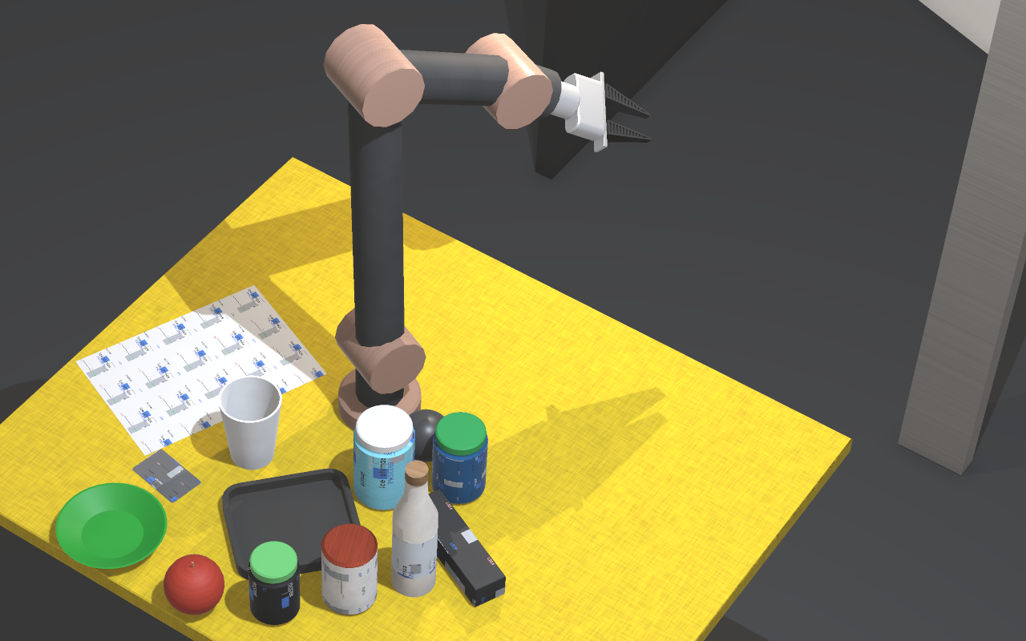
**What is the depth value of the tray located at column 288, row 514?**
Around 3.60 meters.

**Guess how far the jar located at column 459, row 457 is from the lens.**
3.56 meters.

**Work out how far the card located at column 167, row 475 is from the camera's viewpoint.**
The card located at column 167, row 475 sits about 3.64 meters away.

**Need the camera-distance difference: the point at column 7, row 637 minus the point at column 439, row 284.**
By about 0.61 meters.

**Along the viewing direction, how far away is the can located at column 349, row 569?**
About 3.41 meters.

